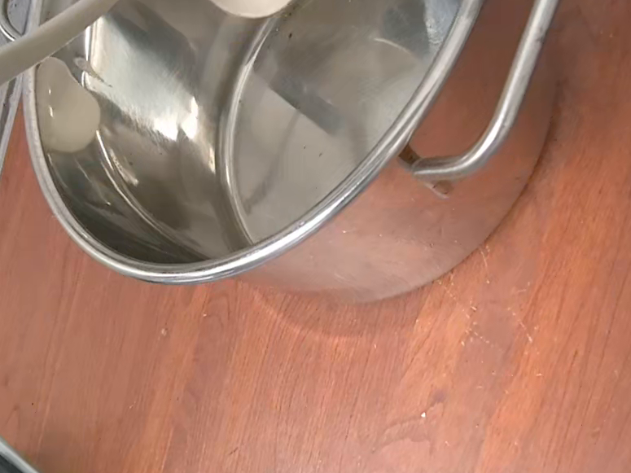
Which sits in front relative to the camera, the spot at (392, 357) or the steel pot near (396, 248)?
The steel pot near (396, 248)
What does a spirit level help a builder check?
It shows whether a surface is perfectly horizontal or vertical.
What is the distance between the camera and the spot at (360, 345) (cm)?
36 centimetres
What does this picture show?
A shiny, open metal pot with a looped side handle sits on a reddish-brown wood-grain surface, with pale gripper-like parts reaching in at the top left.
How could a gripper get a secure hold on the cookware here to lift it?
Close the gripper firmly around the looped side handle and lift slowly, keeping it from tipping.
what is distance of the spot at (499, 198) to the camera
I need it in cm.
30 centimetres
